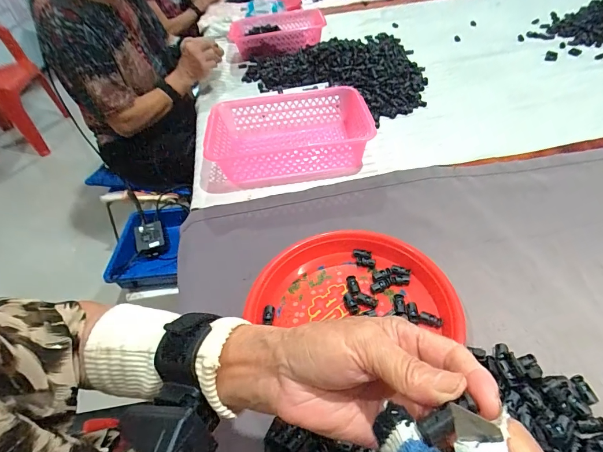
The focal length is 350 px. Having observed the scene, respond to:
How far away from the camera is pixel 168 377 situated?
0.235 metres

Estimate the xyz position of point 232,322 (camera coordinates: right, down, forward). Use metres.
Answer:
(-0.048, 0.068, 0.244)

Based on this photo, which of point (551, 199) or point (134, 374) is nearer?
point (134, 374)

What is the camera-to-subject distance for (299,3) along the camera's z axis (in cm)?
153.3

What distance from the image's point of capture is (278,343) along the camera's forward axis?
0.209 m

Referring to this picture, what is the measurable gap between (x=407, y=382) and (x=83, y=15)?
96.8cm

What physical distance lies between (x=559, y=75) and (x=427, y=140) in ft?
1.503

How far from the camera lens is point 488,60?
0.945 m

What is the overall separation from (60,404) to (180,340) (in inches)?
3.81

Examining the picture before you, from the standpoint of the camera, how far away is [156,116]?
897 mm

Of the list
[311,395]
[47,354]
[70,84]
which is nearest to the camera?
[311,395]

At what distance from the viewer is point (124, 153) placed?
1028mm

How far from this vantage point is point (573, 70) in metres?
0.850

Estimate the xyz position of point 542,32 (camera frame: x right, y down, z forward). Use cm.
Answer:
(75.3, -60.6, 104.4)

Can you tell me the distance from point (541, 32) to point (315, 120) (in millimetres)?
834

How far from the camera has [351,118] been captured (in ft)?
2.511

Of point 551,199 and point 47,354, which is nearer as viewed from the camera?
point 47,354

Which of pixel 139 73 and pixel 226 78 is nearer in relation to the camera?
pixel 139 73

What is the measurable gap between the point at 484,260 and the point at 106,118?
2.958 feet

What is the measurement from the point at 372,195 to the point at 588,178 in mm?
375

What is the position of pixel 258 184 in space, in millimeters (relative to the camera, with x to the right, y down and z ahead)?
(-83, -81, 675)

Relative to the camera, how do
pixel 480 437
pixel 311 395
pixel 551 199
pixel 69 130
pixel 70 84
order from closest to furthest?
pixel 480 437 → pixel 311 395 → pixel 551 199 → pixel 70 84 → pixel 69 130

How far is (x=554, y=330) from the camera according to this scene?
39.9 cm
